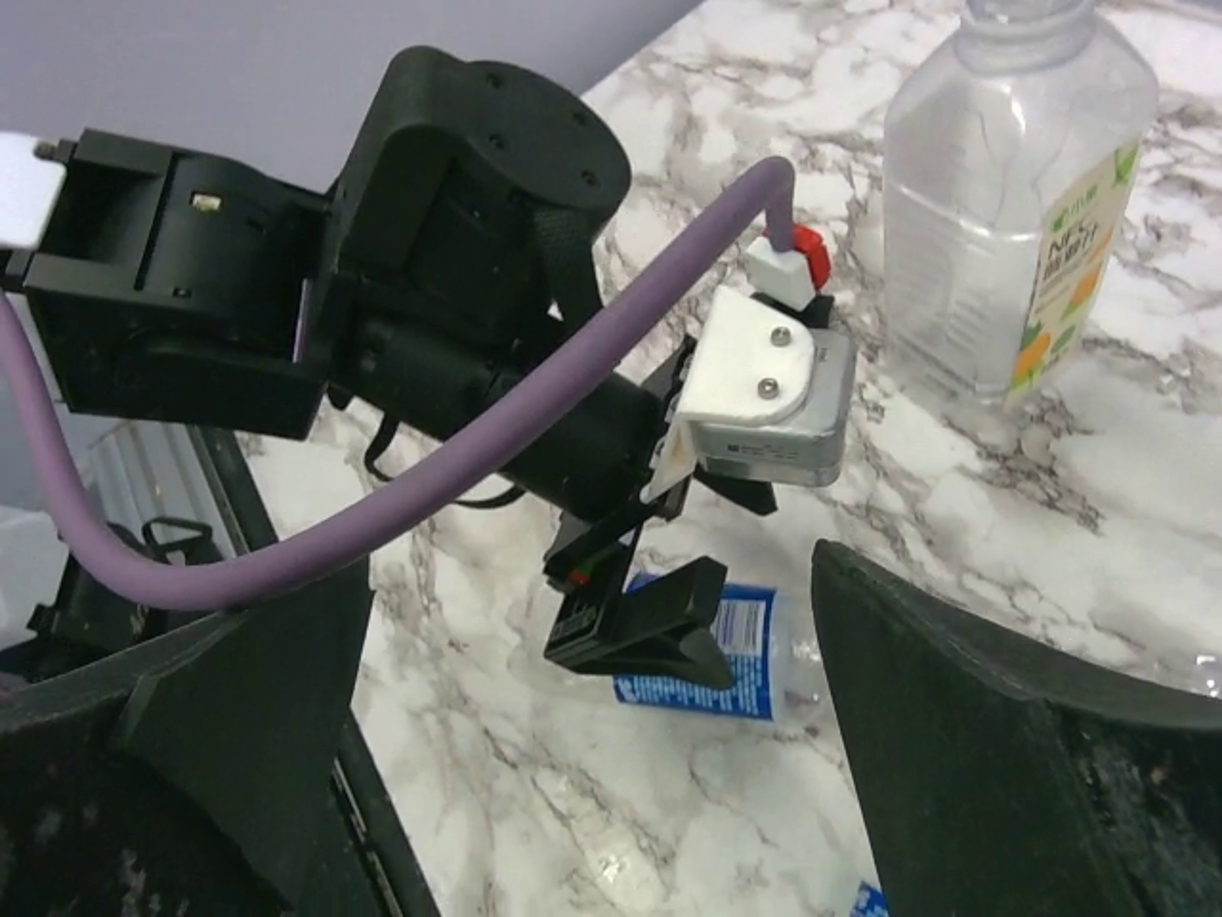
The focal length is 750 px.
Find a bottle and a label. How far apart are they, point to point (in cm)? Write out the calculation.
Bottle: at (1012, 132), depth ≈ 26.2 cm
Label: at (1083, 218), depth ≈ 28.7 cm
Gap in the image plane ≈ 4.6 cm
Depth gap = 28.7 - 26.2 = 2.5 cm
Straight-line distance = √(gap in the image plane² + depth gap²) = √(4.6² + 2.5²) = 5.2 cm
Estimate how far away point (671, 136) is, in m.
0.607
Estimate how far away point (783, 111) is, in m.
0.577
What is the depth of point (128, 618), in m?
0.405
